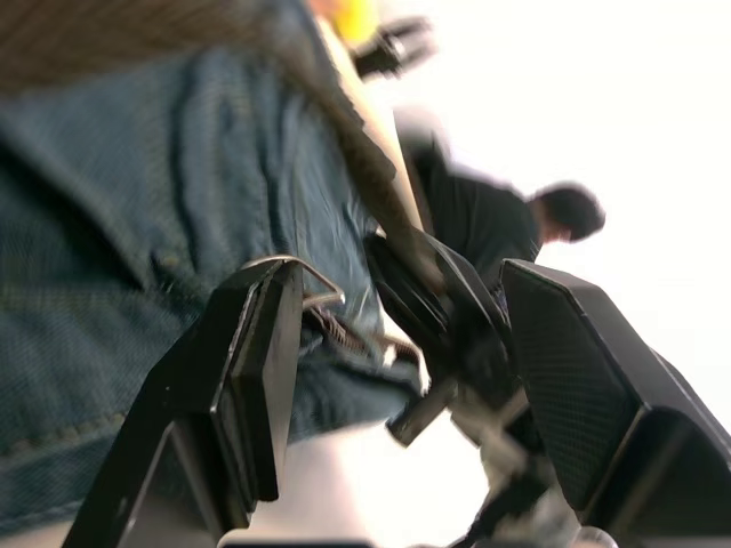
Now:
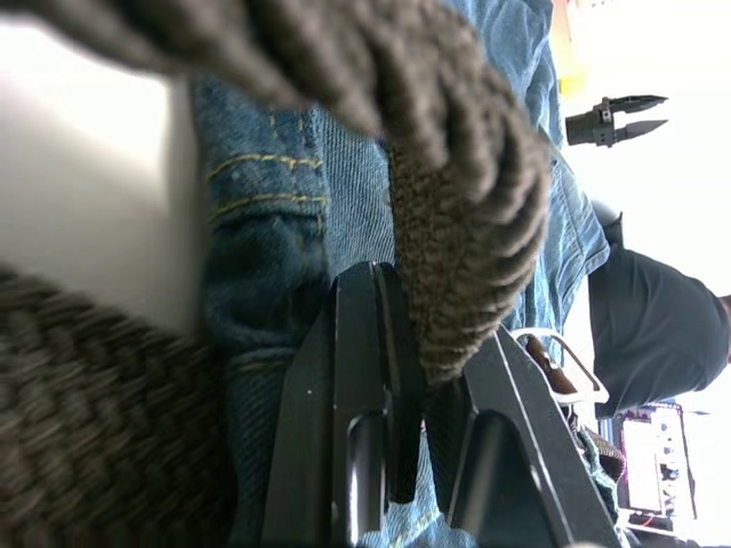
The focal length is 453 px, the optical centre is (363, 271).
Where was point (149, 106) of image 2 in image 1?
out of view
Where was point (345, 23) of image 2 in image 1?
out of view
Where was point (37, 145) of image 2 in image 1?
out of view
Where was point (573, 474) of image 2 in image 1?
on the gripper
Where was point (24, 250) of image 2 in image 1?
out of view
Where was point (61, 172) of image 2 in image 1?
out of view
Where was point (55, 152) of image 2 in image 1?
out of view
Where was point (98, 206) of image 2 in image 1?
out of view
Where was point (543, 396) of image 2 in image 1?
on the gripper
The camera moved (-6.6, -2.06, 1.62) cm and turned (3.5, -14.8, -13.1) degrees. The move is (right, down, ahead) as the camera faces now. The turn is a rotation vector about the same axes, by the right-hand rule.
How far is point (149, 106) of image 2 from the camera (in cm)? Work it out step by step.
Same point in image 1: out of view, so can't triangulate
Estimated depth ≈ 8.0 cm
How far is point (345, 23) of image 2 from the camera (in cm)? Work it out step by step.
Same point in image 1: out of view, so can't triangulate
Estimated depth ≈ 4.6 cm
